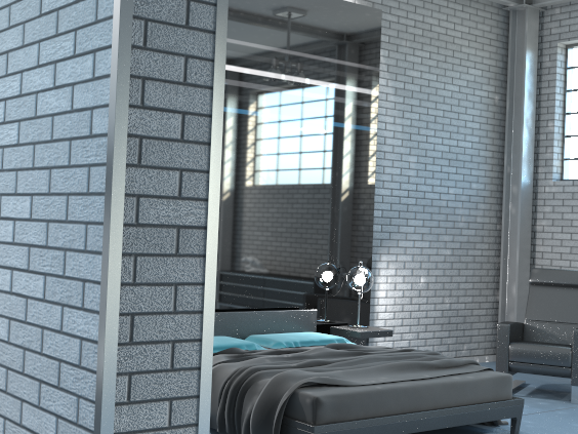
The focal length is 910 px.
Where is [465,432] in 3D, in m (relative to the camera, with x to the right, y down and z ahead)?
(1.24, 1.51, 6.39)

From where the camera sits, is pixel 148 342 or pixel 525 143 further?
pixel 525 143

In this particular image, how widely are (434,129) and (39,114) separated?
7231 millimetres

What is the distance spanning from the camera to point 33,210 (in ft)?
8.32

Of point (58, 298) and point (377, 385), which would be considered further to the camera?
point (377, 385)

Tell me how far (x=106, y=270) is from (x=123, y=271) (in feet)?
0.14

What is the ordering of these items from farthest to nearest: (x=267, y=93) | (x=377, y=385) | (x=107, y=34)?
(x=267, y=93) > (x=377, y=385) > (x=107, y=34)

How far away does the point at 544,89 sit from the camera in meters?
9.96

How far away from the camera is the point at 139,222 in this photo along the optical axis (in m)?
2.21

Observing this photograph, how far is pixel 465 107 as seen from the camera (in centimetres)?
969

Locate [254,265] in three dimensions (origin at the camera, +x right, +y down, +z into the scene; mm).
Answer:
(-295, 414, 7819)

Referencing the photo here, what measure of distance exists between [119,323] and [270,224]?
5735 millimetres

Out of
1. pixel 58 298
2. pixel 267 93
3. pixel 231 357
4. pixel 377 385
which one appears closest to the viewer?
pixel 58 298

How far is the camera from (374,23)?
28.4ft

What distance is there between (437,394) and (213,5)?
13.4 ft

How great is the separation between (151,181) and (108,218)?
145 mm

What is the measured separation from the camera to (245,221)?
7749mm

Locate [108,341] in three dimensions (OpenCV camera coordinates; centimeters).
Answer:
(-43, 29, 216)

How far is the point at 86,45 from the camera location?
7.58ft

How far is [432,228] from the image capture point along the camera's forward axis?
30.9 feet

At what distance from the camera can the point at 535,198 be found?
1000 centimetres

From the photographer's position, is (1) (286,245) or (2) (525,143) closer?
(1) (286,245)

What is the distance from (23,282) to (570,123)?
837cm
